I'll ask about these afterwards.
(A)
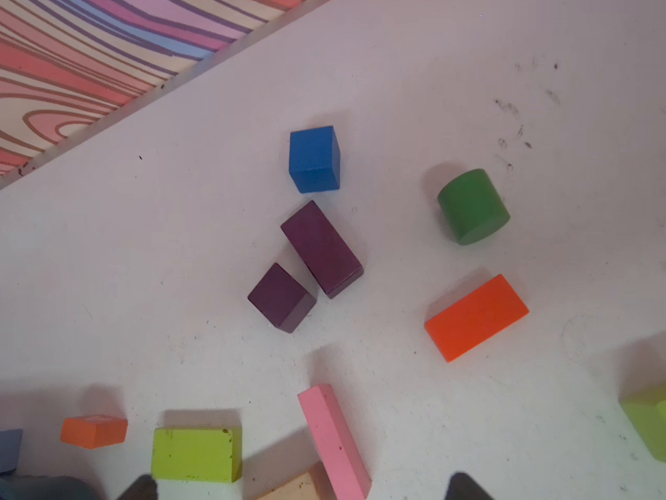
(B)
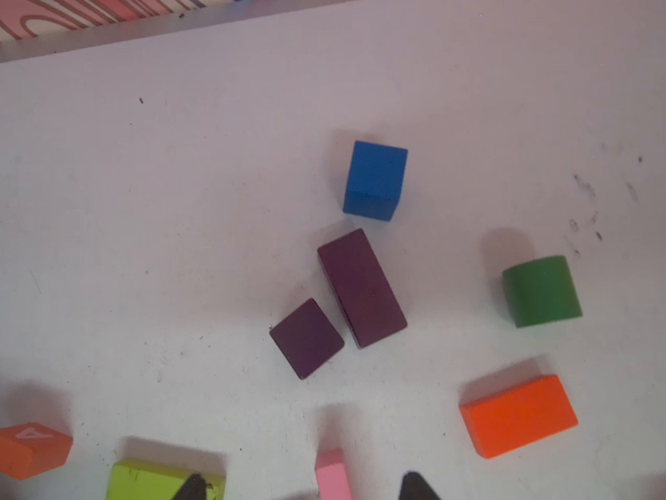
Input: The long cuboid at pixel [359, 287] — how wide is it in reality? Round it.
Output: roughly 3 centimeters
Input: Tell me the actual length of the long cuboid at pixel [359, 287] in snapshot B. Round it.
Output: roughly 6 centimeters
